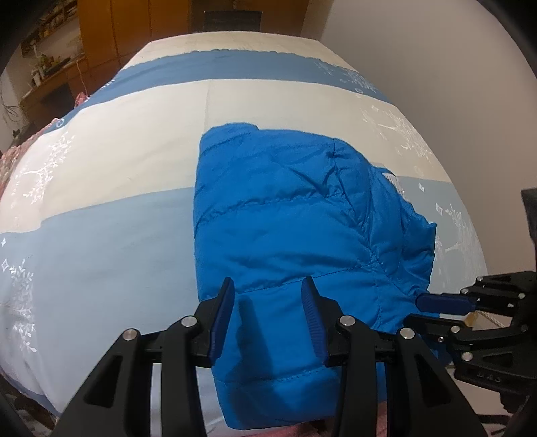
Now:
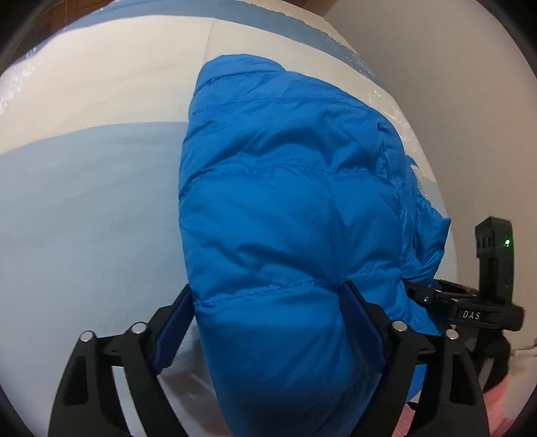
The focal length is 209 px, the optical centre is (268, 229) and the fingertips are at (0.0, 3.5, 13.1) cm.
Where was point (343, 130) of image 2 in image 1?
[290, 168]
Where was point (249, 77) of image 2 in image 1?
[229, 143]
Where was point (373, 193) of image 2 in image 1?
[322, 212]
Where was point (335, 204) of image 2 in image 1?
[289, 226]
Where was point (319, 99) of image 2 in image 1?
[275, 149]
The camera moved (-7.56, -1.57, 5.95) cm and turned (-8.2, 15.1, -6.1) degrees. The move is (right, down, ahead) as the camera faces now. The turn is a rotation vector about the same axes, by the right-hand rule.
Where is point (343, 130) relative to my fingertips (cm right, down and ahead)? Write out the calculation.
Match in image 1: (290, 168)
Lens distortion: too large to triangulate
Estimated depth ≈ 12.8 cm
Right of the camera ≈ 5.3 cm
Down from the camera ≈ -6.9 cm
Offset = (right, down, depth) - fingertips = (5.3, -6.9, 12.8) - (0.0, 3.5, 13.1) = (5.3, -10.4, -0.3) cm
Is that point where the fingertips would close? no
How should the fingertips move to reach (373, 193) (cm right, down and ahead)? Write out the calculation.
Match in image 1: (322, 212)
Lens distortion: too large to triangulate
Estimated depth ≈ 12.7 cm
Right of the camera ≈ 7.1 cm
Down from the camera ≈ -2.4 cm
Offset = (right, down, depth) - fingertips = (7.1, -2.4, 12.7) - (0.0, 3.5, 13.1) = (7.1, -5.9, -0.4) cm
Is that point where the fingertips would close? no
